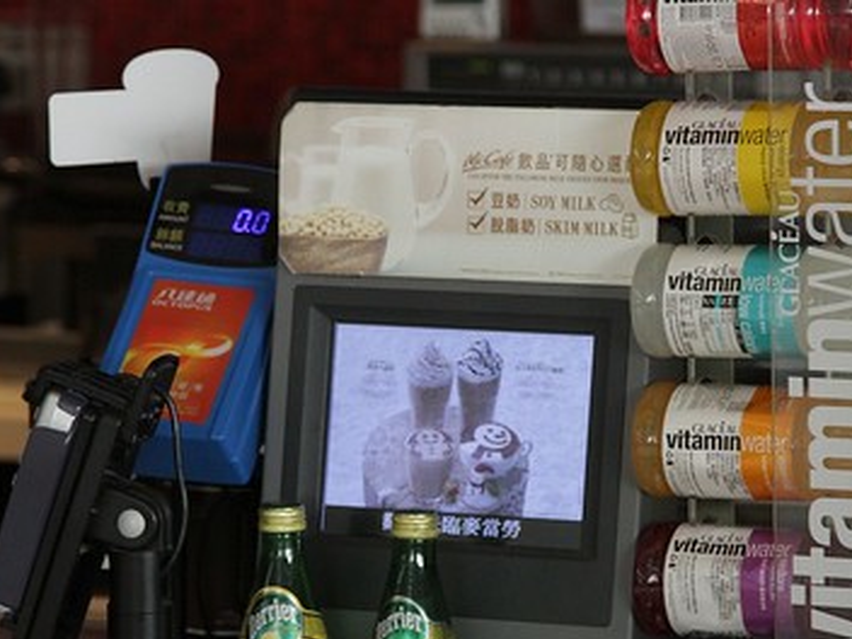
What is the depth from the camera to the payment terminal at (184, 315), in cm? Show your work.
Edge pixels: (197, 163), (168, 479)
Physical size across the view ≈ 21.2 cm
Apparent size = √((197 − 168)² + (479 − 163)²) = 317 px
Focal length ≈ 3090 px
Depth = focal length × physical size / apparent size = 3090 × 21.2 / 317 = 206.6 cm
